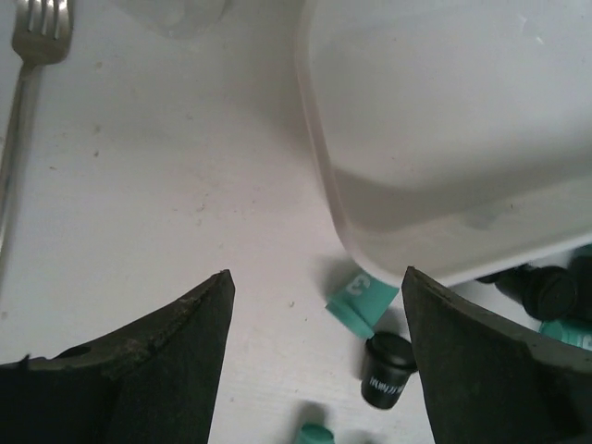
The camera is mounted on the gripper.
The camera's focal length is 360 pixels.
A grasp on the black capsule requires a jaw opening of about 31 millimetres.
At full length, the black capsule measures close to 49 millimetres.
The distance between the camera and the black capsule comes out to 223 millimetres.
